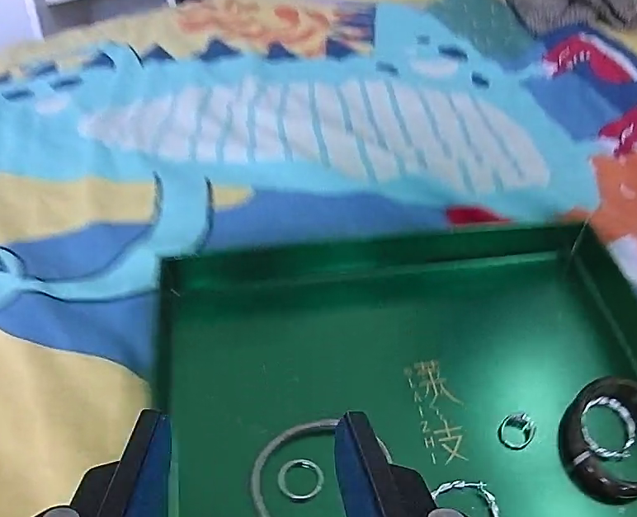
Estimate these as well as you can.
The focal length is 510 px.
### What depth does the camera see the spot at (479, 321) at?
0.308 meters

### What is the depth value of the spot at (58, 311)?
0.295 meters

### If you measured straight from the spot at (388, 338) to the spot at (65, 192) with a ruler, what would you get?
0.297 meters

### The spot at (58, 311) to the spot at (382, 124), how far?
0.326 meters

